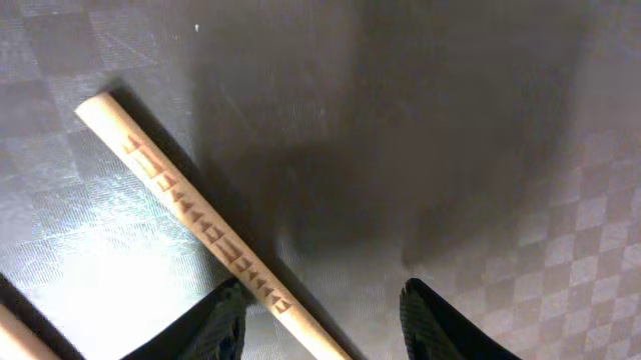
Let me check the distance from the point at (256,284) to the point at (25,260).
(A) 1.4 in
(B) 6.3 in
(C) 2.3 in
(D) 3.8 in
C
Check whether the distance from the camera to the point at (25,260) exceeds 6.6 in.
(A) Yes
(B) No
B
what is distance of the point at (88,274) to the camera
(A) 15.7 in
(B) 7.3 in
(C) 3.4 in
C
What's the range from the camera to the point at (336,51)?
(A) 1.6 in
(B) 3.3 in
B
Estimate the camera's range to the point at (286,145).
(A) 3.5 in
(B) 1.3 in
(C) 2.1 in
A
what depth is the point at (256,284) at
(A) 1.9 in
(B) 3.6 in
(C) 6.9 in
B
